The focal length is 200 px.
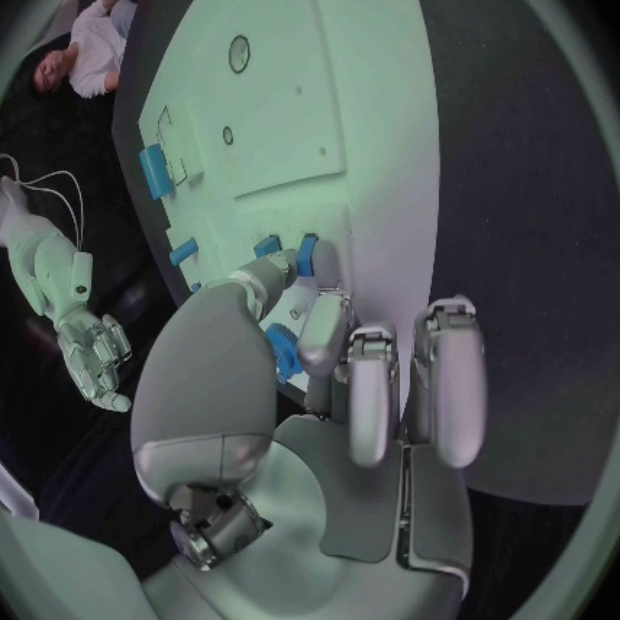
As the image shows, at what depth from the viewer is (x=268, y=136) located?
0.11 meters

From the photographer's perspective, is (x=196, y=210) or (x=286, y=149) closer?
(x=286, y=149)

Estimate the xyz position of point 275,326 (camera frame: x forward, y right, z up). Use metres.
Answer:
(0.232, -0.040, -0.016)

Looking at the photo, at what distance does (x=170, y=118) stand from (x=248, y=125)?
0.12 meters

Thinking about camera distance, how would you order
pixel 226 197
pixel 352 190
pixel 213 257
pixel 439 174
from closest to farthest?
pixel 439 174 < pixel 352 190 < pixel 226 197 < pixel 213 257

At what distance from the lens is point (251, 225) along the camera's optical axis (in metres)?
0.17

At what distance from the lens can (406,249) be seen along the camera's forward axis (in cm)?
10.6

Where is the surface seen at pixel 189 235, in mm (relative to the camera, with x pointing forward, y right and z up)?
(244, -173, 86)

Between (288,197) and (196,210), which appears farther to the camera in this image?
(196,210)

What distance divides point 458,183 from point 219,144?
172 mm

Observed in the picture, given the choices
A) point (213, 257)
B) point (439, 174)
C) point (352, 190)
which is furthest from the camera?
point (213, 257)

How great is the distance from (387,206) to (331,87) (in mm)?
60

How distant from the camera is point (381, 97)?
0.07 meters

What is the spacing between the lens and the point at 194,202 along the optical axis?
0.20 m

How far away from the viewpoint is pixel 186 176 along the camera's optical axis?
157 millimetres

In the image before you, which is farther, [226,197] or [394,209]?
[226,197]

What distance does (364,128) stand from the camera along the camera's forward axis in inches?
3.28

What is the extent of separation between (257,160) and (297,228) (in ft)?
0.17

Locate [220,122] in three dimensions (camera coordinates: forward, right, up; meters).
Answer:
(0.121, -0.070, 0.122)

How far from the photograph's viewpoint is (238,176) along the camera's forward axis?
139 millimetres

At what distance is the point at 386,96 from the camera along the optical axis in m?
0.07

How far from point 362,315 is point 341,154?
9.1 cm

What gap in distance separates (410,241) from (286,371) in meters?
0.18
